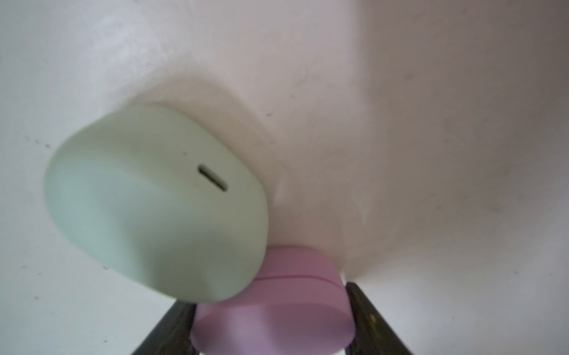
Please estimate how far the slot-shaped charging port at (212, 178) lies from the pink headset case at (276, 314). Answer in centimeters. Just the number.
5

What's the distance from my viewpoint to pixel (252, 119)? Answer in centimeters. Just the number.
7

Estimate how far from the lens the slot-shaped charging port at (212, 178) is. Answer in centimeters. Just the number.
6

